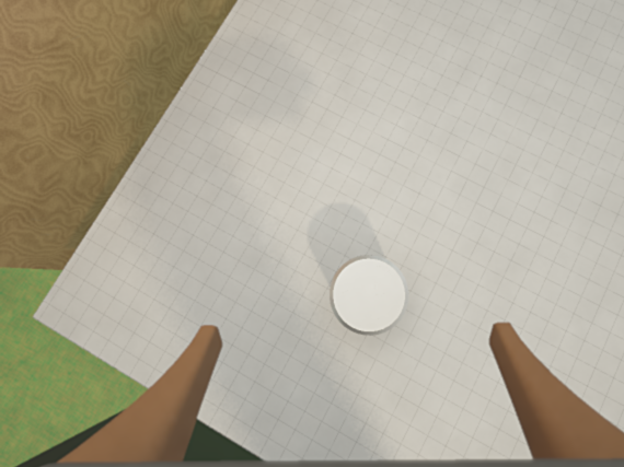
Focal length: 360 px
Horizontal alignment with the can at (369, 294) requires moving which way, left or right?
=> Horizontally, the can at (369, 294) is offset from the gripper to the right.
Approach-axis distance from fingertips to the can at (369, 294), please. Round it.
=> Looking down the gripper's axis, the fingertips are behind the can at (369, 294) by 17 cm.
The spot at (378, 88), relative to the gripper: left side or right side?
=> To grasp the spot at (378, 88), the jaws have to slide right.
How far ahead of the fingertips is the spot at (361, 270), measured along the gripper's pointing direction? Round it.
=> Along the tool axis, the spot at (361, 270) sits beyond the tool tip by 19 cm.
